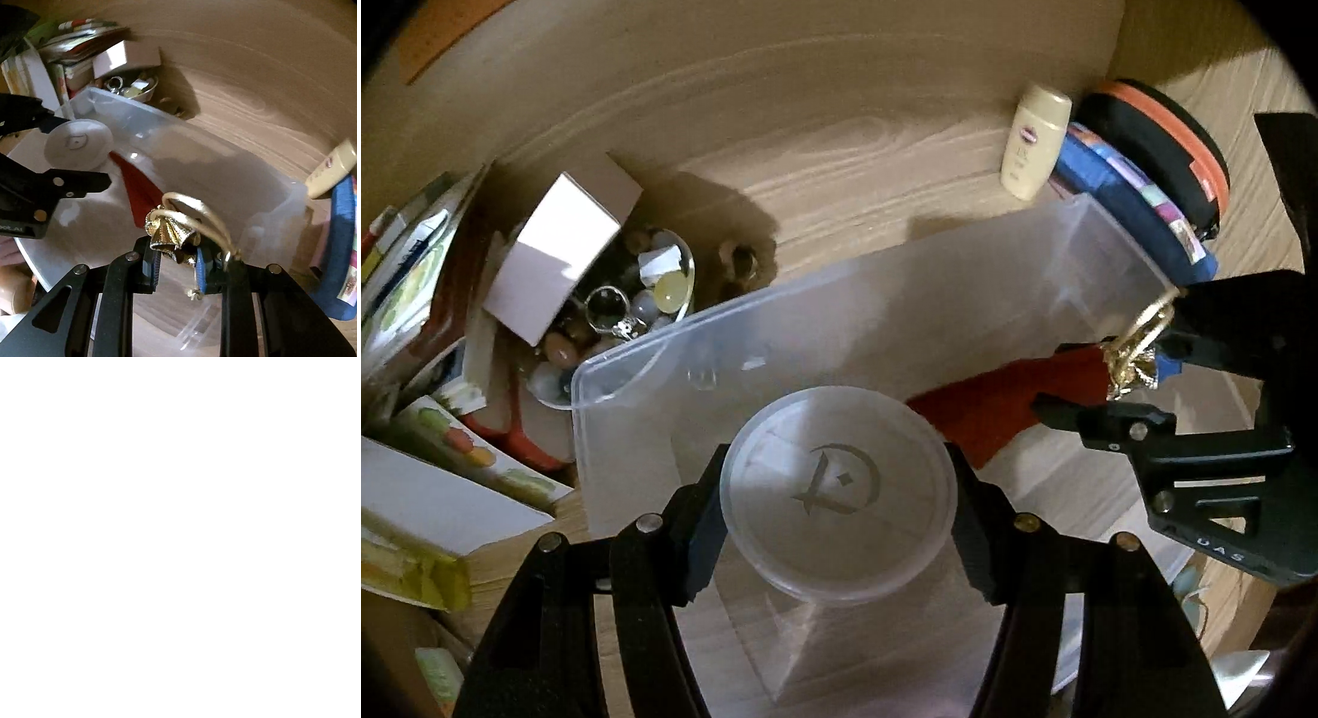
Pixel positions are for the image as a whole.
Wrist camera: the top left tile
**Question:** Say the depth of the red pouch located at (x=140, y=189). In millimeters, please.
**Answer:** around 138mm

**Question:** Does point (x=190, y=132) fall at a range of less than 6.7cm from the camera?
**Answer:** nope

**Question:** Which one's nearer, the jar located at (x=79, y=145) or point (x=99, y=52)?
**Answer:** the jar located at (x=79, y=145)

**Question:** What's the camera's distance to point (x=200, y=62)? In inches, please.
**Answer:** around 7.3in

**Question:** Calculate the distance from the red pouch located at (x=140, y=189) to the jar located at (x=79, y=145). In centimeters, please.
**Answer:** around 6.4cm

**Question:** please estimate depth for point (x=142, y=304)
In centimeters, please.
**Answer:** around 12.0cm

